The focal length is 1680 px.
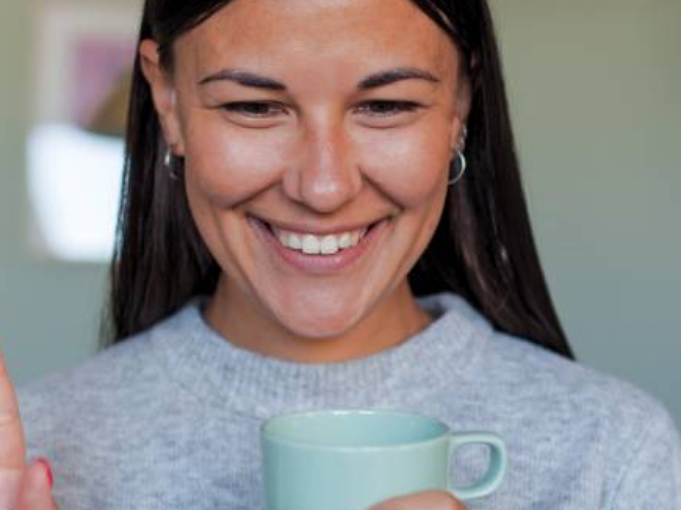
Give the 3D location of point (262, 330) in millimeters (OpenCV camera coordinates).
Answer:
(-62, 60, 1325)

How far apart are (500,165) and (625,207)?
2.27 metres

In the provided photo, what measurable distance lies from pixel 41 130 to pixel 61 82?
109 millimetres

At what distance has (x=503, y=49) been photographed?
3.56 meters

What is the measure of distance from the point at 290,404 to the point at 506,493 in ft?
0.60

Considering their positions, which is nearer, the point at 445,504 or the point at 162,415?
the point at 445,504

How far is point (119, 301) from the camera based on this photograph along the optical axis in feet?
4.66

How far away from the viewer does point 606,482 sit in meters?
1.21

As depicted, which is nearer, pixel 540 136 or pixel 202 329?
pixel 202 329

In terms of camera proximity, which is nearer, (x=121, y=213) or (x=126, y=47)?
(x=121, y=213)

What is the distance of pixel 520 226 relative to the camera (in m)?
1.38

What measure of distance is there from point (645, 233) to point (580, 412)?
7.74 ft

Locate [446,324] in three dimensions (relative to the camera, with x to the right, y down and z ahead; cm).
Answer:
(8, 6, 132)

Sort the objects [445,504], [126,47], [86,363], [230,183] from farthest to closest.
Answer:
[126,47]
[86,363]
[230,183]
[445,504]

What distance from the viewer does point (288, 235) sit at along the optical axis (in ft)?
3.92

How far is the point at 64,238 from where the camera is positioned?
3510 mm

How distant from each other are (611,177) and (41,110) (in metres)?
1.20

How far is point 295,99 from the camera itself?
1.14 metres

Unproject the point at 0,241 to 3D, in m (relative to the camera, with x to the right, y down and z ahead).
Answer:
(-0.71, -0.03, 3.52)

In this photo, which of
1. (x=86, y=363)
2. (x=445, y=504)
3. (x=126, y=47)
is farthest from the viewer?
(x=126, y=47)

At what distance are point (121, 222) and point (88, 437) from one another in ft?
0.68

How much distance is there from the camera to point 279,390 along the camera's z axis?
1302 millimetres

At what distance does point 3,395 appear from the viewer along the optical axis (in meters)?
1.04
